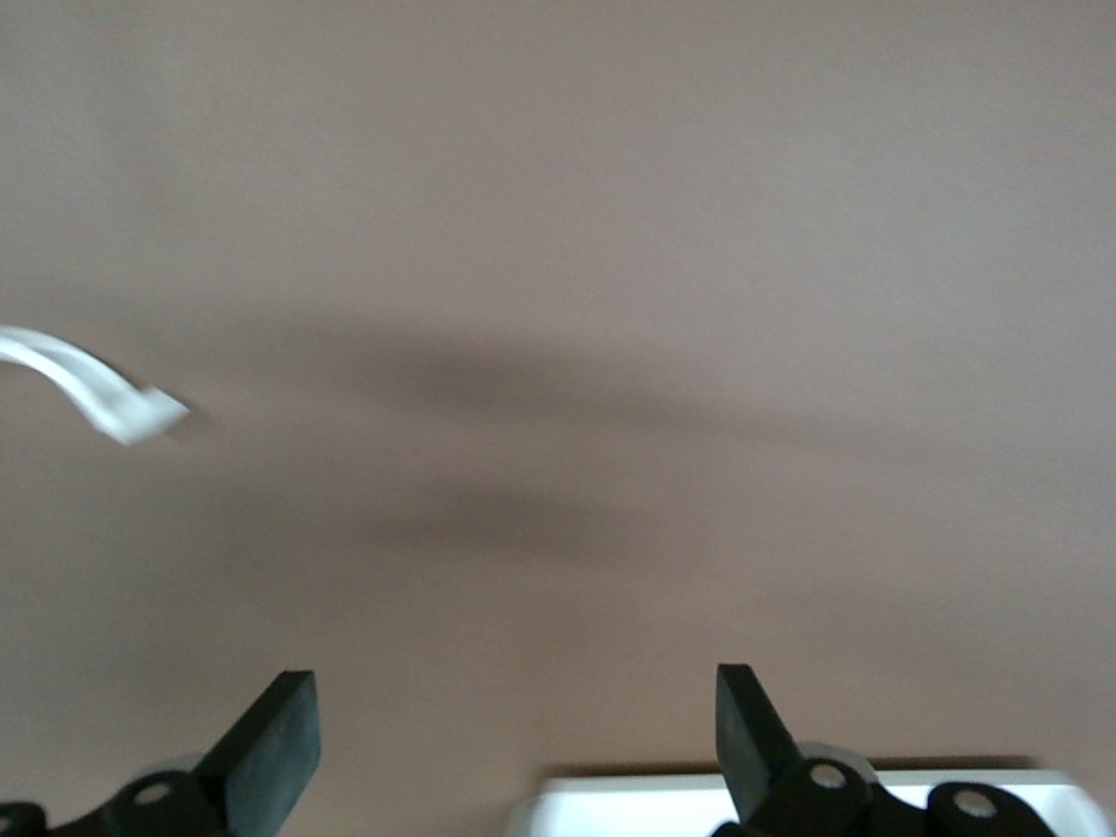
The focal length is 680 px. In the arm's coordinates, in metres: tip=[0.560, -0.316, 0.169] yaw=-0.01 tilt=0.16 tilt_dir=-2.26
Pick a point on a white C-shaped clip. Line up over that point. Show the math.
White C-shaped clip: at (129, 414)
Going straight down, the gripper lands at: (578, 478)
Offset right in the image ~ -0.223 m
Offset up in the image ~ 0.034 m
Image right, in the arm's axes = (cos(yaw), sin(yaw)) = (cos(-0.01), sin(-0.01)) = (1.000, -0.010)
Image up, in the arm's axes = (-sin(yaw), cos(yaw)) = (0.010, 1.000)
Move = offset right * image right + offset up * image up = -0.223 * (1.000, -0.010) + 0.034 * (0.010, 1.000) = (-0.223, 0.036) m
Target = tip + move = (0.560, -0.316) + (-0.223, 0.036) = (0.337, -0.280) m
Distance to move = sqrt((-0.223)**2 + 0.036**2) = 0.226 m
Lined up before moving (within 0.02 m)? 0.226 >= 0.02, so no
